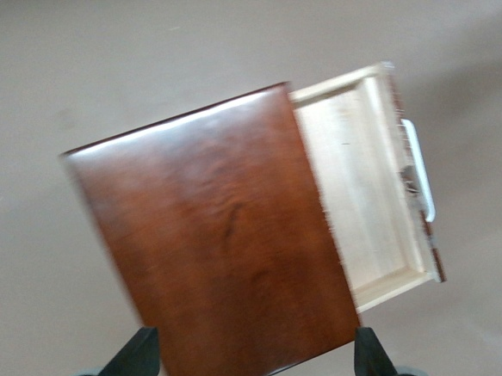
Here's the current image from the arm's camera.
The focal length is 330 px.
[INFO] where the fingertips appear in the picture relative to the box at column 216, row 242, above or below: below
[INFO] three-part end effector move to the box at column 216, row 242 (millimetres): left by 63; up by 4; forward by 232
